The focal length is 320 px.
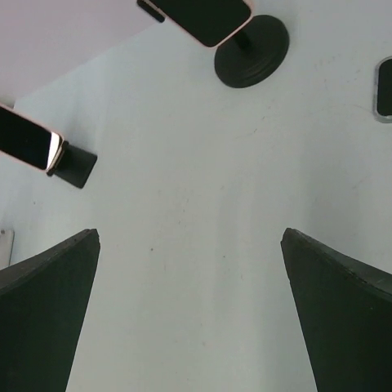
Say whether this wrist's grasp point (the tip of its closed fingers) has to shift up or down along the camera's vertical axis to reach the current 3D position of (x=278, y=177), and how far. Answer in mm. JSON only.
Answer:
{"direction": "up", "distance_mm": 40}

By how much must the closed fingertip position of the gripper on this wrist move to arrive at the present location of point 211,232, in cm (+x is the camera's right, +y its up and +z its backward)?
(2.2, -2.8, -25.2)

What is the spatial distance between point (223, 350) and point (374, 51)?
0.371 meters

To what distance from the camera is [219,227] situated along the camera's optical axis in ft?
1.302

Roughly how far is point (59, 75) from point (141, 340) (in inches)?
26.26

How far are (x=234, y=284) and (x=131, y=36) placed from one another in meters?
0.549

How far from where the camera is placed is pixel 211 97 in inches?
18.74

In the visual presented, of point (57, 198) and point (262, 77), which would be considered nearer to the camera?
point (262, 77)

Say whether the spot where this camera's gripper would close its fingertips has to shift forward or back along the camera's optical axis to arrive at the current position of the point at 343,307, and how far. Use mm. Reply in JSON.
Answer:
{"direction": "back", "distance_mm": 59}

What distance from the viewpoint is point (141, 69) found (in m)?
0.602

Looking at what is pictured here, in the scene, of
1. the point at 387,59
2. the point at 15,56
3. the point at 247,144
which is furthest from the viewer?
the point at 15,56

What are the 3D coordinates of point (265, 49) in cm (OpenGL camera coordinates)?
(9.3, 19.5, -42.8)

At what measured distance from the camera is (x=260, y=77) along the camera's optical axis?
429 mm

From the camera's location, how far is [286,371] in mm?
304

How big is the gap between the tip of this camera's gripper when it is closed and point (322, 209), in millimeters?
229

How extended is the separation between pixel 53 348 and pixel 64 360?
1.2 centimetres

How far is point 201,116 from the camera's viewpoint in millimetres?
474

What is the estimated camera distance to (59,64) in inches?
29.32

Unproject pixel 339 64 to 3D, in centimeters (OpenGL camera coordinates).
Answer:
(16.9, 15.6, -37.7)

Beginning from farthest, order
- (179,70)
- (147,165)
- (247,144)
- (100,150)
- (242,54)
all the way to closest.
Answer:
(100,150)
(179,70)
(147,165)
(242,54)
(247,144)

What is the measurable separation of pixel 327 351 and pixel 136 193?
0.423 meters

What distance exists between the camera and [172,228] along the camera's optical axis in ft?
1.435

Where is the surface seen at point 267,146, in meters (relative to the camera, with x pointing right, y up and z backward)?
(0.088, 0.062, -0.396)

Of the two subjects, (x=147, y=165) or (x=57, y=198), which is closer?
(x=147, y=165)

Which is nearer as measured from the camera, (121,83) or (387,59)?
(387,59)

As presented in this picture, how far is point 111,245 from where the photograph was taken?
1.620ft

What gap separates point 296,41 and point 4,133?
475 millimetres
